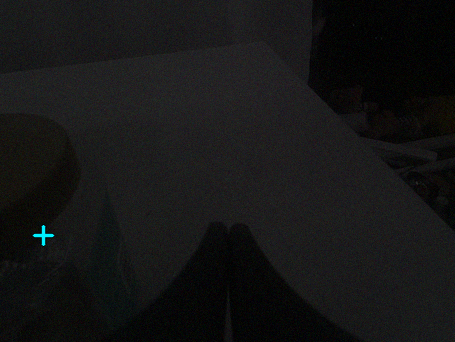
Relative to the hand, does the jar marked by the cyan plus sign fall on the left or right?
left
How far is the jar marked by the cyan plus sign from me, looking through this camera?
about 0.157 m
